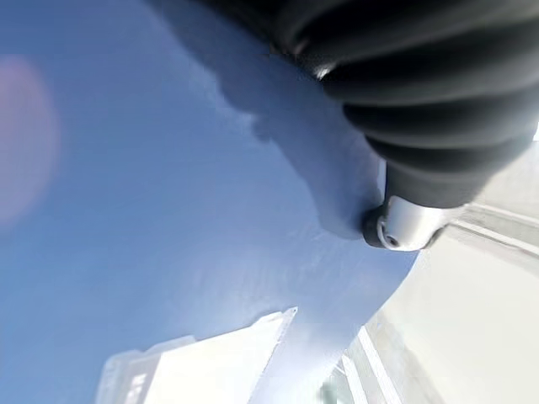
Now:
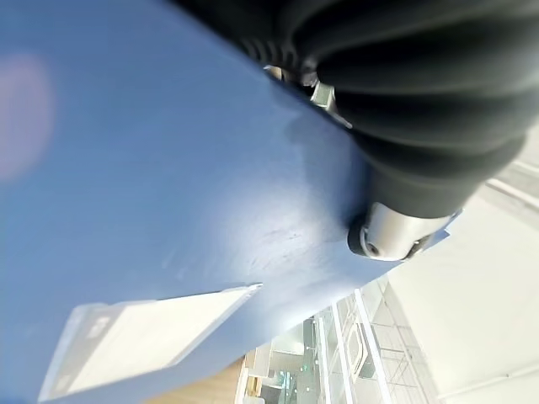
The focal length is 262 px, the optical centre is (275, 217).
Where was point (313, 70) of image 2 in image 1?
on the gripper
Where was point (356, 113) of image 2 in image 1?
on the gripper
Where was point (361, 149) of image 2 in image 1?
on the gripper
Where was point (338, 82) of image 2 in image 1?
on the gripper
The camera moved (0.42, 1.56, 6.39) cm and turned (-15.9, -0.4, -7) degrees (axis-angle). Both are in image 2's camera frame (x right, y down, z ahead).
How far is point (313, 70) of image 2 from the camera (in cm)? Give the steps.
In image 1: it moves with the camera, so can't triangulate
Estimated depth ≈ 6.3 cm
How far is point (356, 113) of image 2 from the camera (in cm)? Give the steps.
In image 1: it moves with the camera, so can't triangulate
Estimated depth ≈ 6.6 cm
